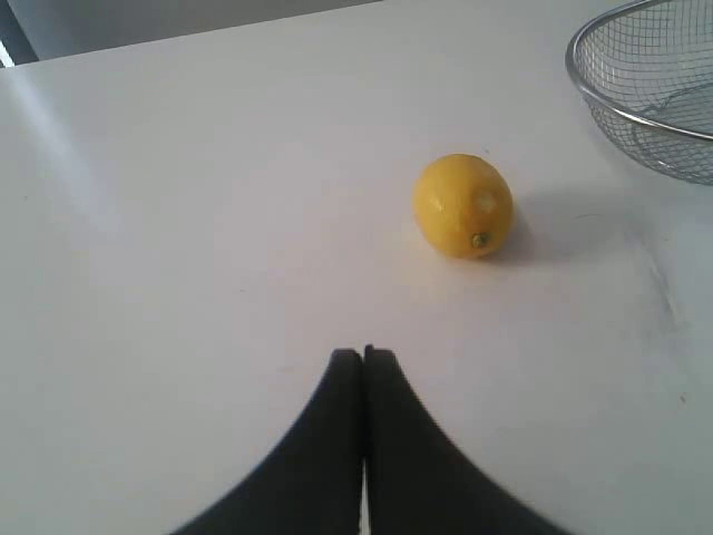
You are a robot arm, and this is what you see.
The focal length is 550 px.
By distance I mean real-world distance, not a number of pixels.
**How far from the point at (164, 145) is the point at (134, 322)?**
I get 20.1 centimeters.

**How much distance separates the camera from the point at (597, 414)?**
The depth is 23.8 centimeters.

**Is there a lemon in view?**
Yes

